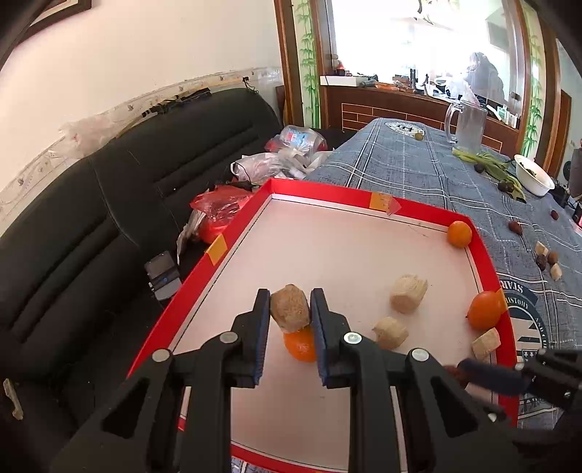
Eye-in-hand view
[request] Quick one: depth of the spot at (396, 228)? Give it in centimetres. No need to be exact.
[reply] 23 cm
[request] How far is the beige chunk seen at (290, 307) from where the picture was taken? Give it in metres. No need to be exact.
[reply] 0.11 m
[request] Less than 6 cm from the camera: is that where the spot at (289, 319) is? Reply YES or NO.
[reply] NO
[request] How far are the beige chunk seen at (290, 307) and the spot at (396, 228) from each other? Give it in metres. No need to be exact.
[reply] 0.17 m
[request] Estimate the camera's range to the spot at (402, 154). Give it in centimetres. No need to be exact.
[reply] 40 cm
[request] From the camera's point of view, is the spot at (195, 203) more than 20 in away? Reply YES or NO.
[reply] YES
